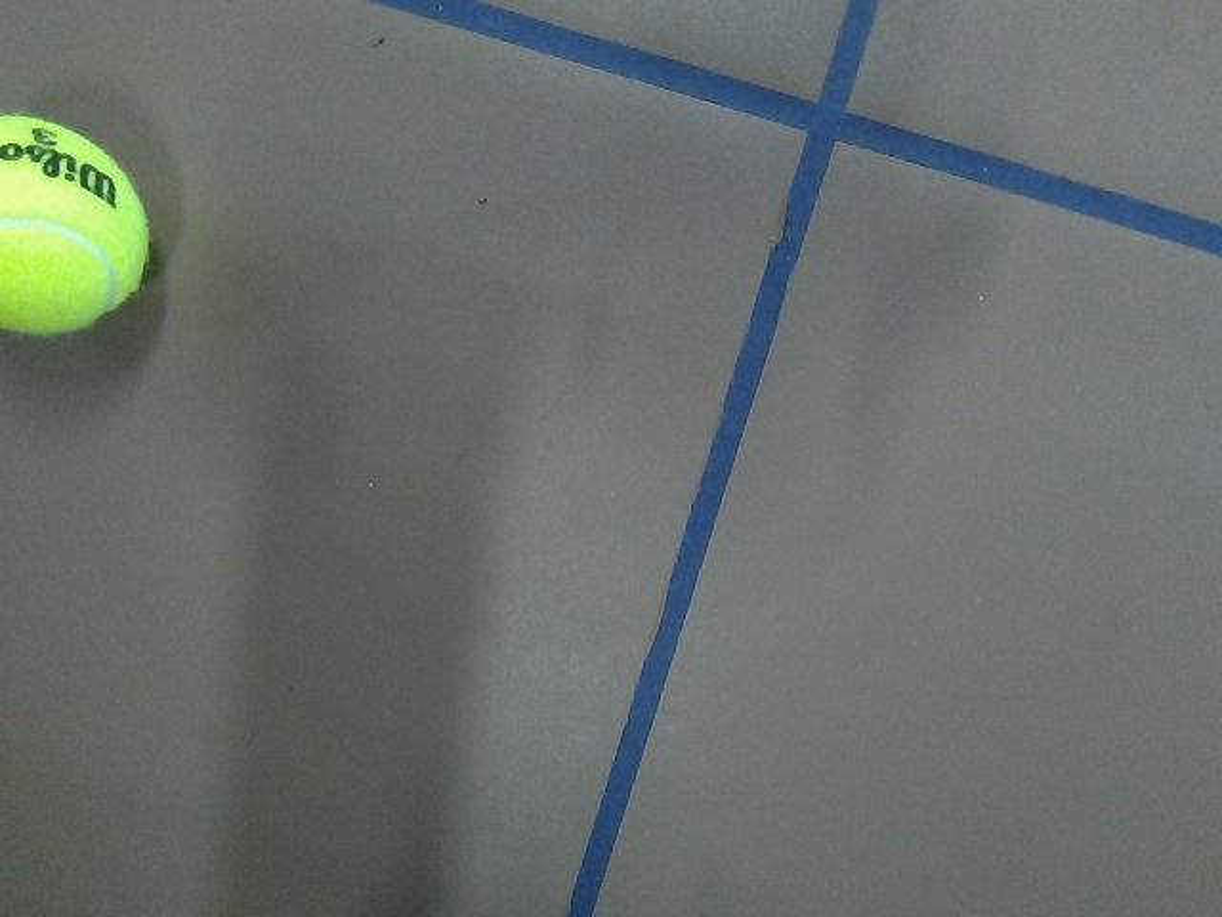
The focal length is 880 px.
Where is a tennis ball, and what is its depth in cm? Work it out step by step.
Position in the image: (73, 228)
Opposite edges: (74, 132), (74, 329)
Span in pixels = 329 - 132 = 197 px
Actual span: about 6.2 cm
Depth = focal length * actual span / span in pixels = 880 * 6.2 / 197 = 27.7 cm
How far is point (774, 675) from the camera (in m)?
0.339
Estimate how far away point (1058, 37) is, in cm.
30.6
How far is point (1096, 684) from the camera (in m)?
0.338
